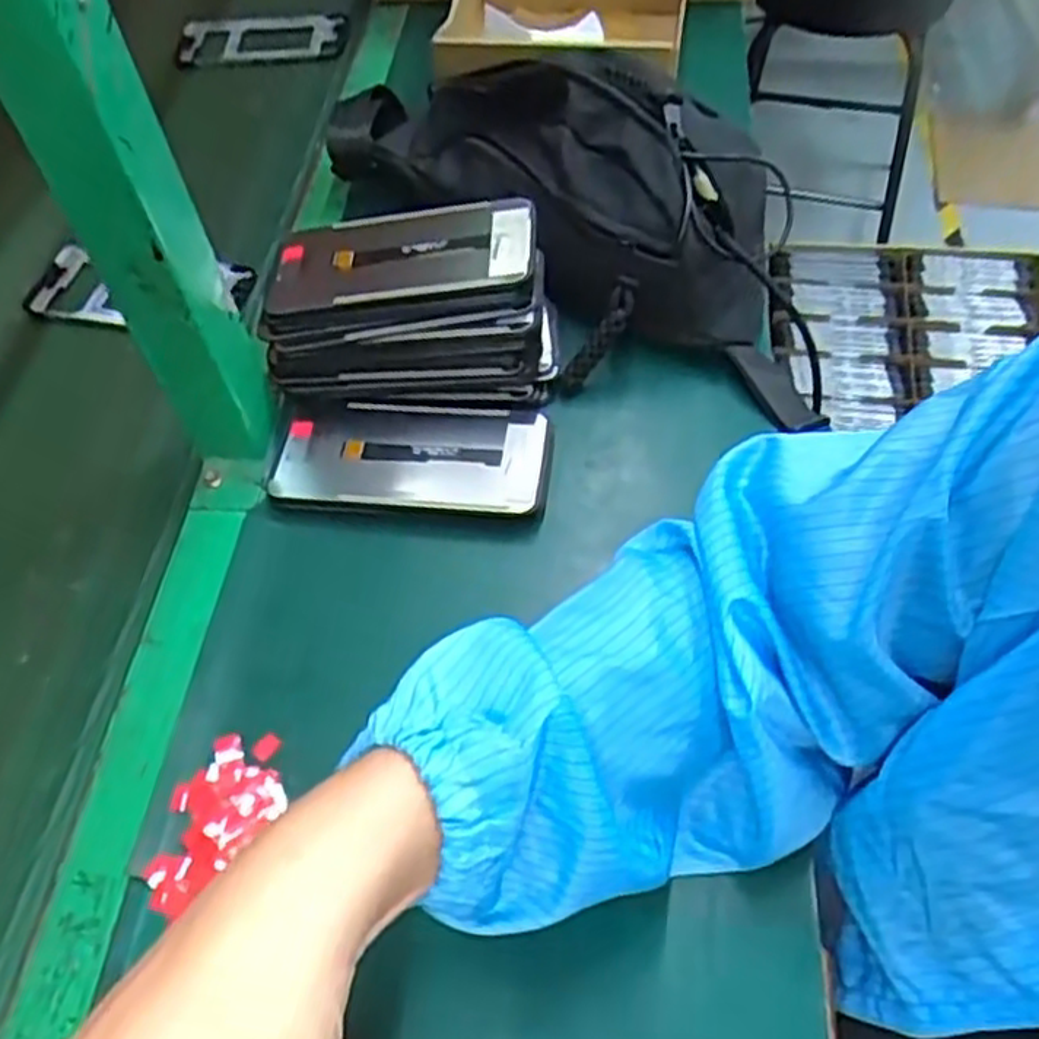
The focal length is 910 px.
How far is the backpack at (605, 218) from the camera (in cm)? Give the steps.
Endpoints: (328, 124), (827, 421)
Actual span ≈ 37.3 cm
Span in the image = √((827 - 328)² + (421 - 124)²) = 581 px
Depth = focal length × actual span / span in the image = 910 × 37.3 / 581 = 58.4 cm
